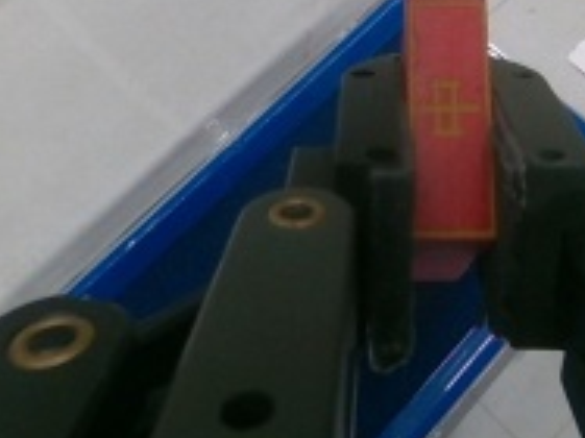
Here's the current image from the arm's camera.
### What's the depth to the red block at (445, 123) (m)?
0.096 m

### What's the distance between point (283, 45) and the red block at (445, 123) (m)?
0.112 m

### Is point (54, 76) further away from the camera than point (580, 179)?
yes

### From the camera, how far is point (89, 76) (m)?
0.203 m

### Point (380, 73) or point (267, 167): which one is farther away from the camera?
point (267, 167)

### How far apart are point (54, 76) and point (380, 73) in real space, point to point (m)?
0.128 m

